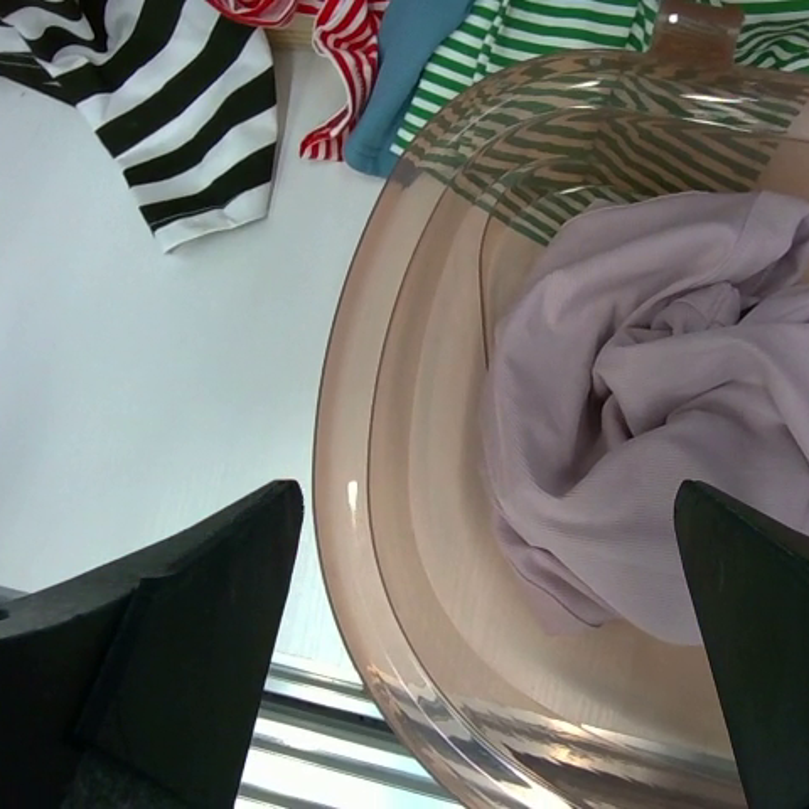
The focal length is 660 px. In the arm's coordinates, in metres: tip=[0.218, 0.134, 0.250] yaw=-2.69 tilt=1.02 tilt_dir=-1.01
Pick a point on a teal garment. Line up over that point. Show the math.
Teal garment: pixel (413, 29)
Spot straight below the gripper: (549, 501)
Gap right in the picture ≈ -0.070 m
Gap up in the picture ≈ 0.252 m
Picture right, in the arm's axes = (cos(yaw), sin(yaw)) = (cos(-2.69), sin(-2.69)) = (-0.900, -0.436)
Picture up, in the arm's axes = (-sin(yaw), cos(yaw)) = (0.436, -0.900)
Move = gap right × picture right + gap up × picture up = -0.070 × (-0.900, -0.436) + 0.252 × (0.436, -0.900) = (0.173, -0.196) m
Target = tip + move = (0.218, 0.134) + (0.173, -0.196) = (0.391, -0.062) m
Distance to move = √(0.173² + (-0.196)²) = 0.261 m
Already lined up (within 0.02 m)? 0.261 ≥ 0.02, so no
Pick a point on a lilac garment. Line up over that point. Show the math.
Lilac garment: pixel (661, 358)
Spot straight below the gripper: (549, 501)
Gap right in the picture ≈ 0.051 m
Gap up in the picture ≈ 0.064 m
Picture right, in the arm's axes = (cos(yaw), sin(yaw)) = (cos(-2.69), sin(-2.69)) = (-0.900, -0.436)
Picture up, in the arm's axes = (-sin(yaw), cos(yaw)) = (0.436, -0.900)
Move = gap right × picture right + gap up × picture up = 0.051 × (-0.900, -0.436) + 0.064 × (0.436, -0.900) = (-0.018, -0.080) m
Target = tip + move = (0.218, 0.134) + (-0.018, -0.080) = (0.200, 0.054) m
Distance to move = √((-0.018)² + (-0.080)²) = 0.082 m
Already lined up (within 0.02 m)? 0.082 ≥ 0.02, so no
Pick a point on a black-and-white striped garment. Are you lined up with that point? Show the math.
Black-and-white striped garment: pixel (171, 80)
Spot straight below the gripper: (549, 501)
Gap right in the picture ≈ -0.250 m
Gap up in the picture ≈ 0.277 m
Picture right, in the arm's axes = (cos(yaw), sin(yaw)) = (cos(-2.69), sin(-2.69)) = (-0.900, -0.436)
Picture up, in the arm's axes = (-sin(yaw), cos(yaw)) = (0.436, -0.900)
Move = gap right × picture right + gap up × picture up = -0.250 × (-0.900, -0.436) + 0.277 × (0.436, -0.900) = (0.346, -0.140) m
Target = tip + move = (0.218, 0.134) + (0.346, -0.140) = (0.564, -0.006) m
Distance to move = √(0.346² + (-0.140)²) = 0.373 m
Lined up (within 0.02 m)? 0.373 ≥ 0.02, so no
